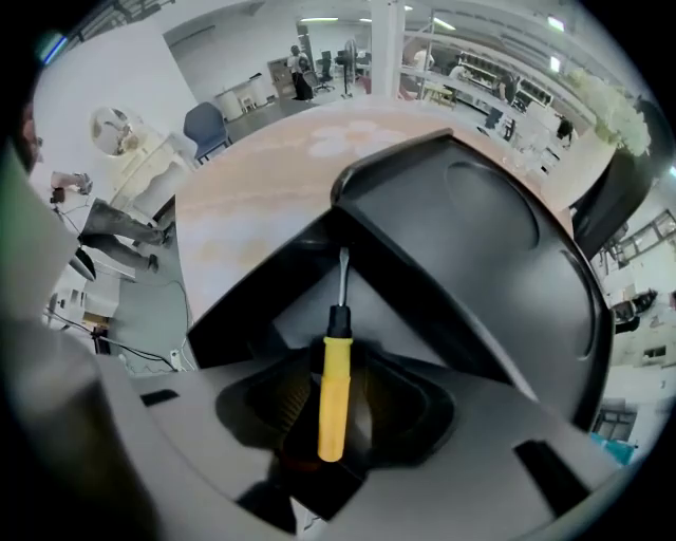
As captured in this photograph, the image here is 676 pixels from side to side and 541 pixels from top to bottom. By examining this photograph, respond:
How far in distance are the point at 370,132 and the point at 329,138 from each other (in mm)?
84

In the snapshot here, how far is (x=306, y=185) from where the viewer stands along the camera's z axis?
0.202 metres

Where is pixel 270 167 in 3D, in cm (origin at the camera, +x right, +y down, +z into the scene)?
(-11.8, -18.1, 23.1)

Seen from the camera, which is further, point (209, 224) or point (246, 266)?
point (209, 224)

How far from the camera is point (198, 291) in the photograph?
0.158 metres

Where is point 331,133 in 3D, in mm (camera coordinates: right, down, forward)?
(-18, -282, 261)

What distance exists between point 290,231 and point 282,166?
5.75 inches

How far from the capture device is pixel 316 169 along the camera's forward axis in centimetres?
21.4

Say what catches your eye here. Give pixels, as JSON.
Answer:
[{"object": "box", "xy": [507, 255]}]

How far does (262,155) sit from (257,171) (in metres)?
0.058

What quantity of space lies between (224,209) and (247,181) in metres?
0.064

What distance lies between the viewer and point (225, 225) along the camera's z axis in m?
0.191

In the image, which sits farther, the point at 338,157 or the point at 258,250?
the point at 338,157

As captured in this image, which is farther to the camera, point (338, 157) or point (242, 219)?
point (338, 157)

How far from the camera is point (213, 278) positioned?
0.531 ft

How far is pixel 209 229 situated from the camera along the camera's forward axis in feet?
0.631

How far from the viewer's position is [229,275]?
161 mm

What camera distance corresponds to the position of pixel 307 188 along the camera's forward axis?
200 millimetres
